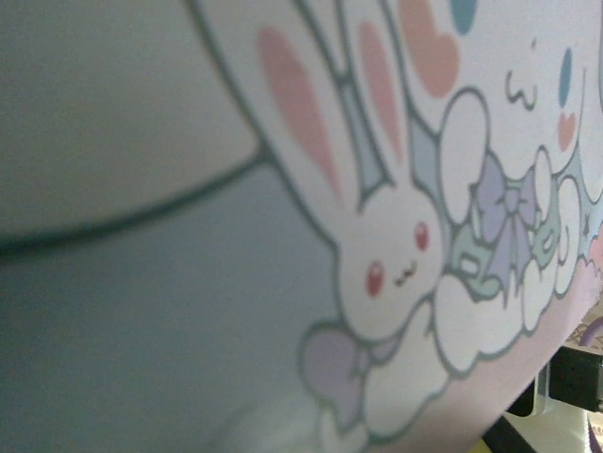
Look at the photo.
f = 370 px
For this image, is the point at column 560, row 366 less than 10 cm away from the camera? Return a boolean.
false
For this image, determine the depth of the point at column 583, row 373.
about 15.3 cm
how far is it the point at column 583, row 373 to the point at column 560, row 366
about 0.9 cm
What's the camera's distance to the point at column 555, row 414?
about 15.6 cm
